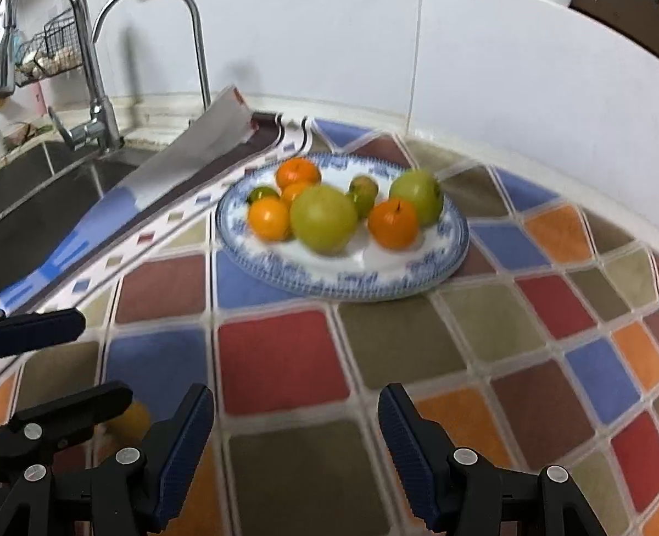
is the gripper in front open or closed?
it's open
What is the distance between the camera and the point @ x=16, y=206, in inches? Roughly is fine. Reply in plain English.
Estimated at 15 in.
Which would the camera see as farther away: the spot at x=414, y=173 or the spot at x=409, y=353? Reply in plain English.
The spot at x=414, y=173 is deeper.
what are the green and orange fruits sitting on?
they're on a blue and white patterned plate.
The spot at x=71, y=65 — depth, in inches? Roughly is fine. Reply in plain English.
That's 18 in.
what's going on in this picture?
a black robot gripper is reaching over a kitchen counter covered in a colorful checkered pattern, with a plate of fruit near a sink and faucet.
